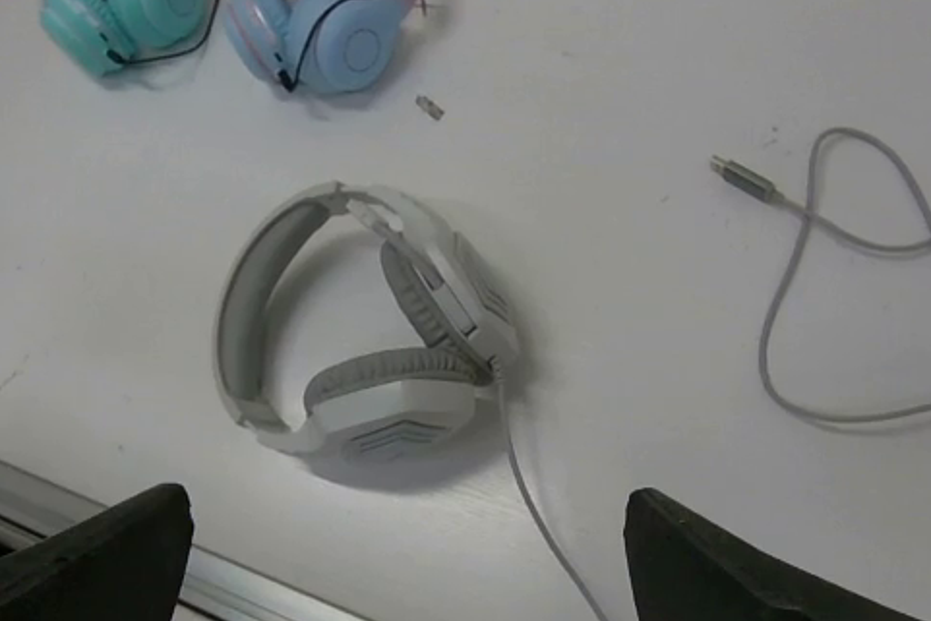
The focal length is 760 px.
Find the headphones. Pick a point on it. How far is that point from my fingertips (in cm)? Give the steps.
Where the fingertips would meet: at (403, 504), depth ≈ 14.9 cm
Headphones: at (384, 403), depth ≈ 43.9 cm
Ahead = object depth - fingertip depth = 43.9 - 14.9 = 29.0 cm
Right of the fingertips ≈ -2.2 cm
Down from the fingertips ≈ -2.1 cm
Distance = sqrt(ahead^2 + right^2 + down^2) = sqrt(29.0^2 + (-2.2)^2 + (-2.1)^2) = 29.2 cm
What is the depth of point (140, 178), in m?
0.671
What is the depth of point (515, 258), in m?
0.551
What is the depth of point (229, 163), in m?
0.648
